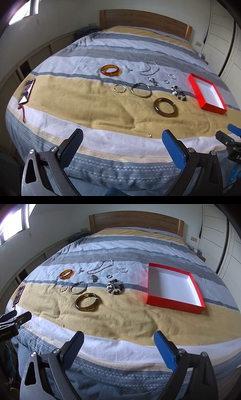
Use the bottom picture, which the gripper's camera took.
How far is the small metal charm at (x=94, y=278) from where the picture was taken in cm? Just the number. 34.6
Depth of the red box at (x=194, y=308) from the viewer in cm? Just the number. 20.9
Please tell me the depth of pixel (x=118, y=325) as seen from the camera. Measure in cm. Just the number. 21.9
